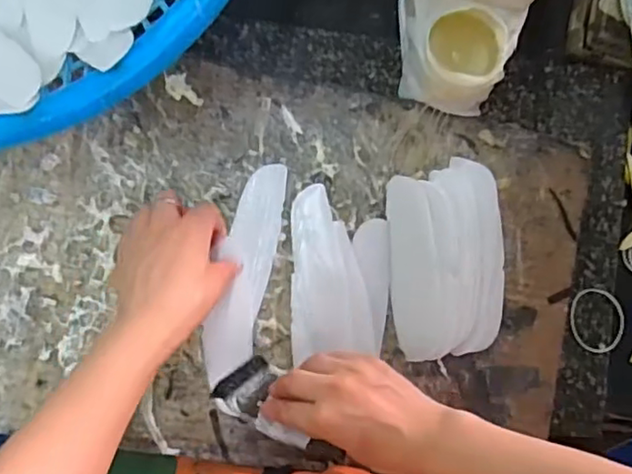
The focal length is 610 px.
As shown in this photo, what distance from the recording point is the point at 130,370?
378 millimetres

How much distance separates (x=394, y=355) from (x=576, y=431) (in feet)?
0.622

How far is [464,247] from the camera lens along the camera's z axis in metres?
0.526

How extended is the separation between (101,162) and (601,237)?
45.4 centimetres

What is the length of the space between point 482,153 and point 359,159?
11.3 centimetres

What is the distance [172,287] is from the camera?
0.416 metres

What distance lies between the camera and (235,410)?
1.651ft

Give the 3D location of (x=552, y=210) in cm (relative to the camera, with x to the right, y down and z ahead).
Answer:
(21.5, -2.4, 55.6)

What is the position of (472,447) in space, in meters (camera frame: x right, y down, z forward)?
(0.105, 0.141, 0.405)

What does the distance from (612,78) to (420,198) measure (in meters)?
0.223

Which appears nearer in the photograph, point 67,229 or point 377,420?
point 377,420

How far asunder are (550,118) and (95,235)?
0.419m

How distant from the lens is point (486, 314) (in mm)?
533

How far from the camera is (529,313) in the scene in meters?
0.553

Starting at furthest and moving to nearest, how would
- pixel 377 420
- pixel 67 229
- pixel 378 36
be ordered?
pixel 378 36 > pixel 67 229 > pixel 377 420

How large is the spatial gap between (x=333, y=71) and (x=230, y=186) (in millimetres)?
138

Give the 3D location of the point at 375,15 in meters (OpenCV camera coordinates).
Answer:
(0.055, -0.206, 0.575)

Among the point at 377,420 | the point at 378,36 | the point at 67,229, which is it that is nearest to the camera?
the point at 377,420

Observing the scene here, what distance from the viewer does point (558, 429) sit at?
554 mm

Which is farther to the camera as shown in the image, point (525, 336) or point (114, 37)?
point (525, 336)

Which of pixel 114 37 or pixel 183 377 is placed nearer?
pixel 114 37

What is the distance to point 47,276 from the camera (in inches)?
19.81

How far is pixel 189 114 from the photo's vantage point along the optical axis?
1.714 feet
